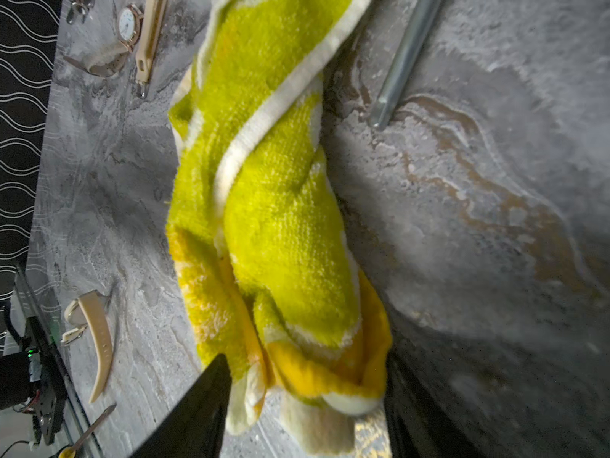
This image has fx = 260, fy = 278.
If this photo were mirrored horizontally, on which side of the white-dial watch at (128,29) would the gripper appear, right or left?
left

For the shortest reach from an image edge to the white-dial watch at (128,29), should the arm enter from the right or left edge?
left

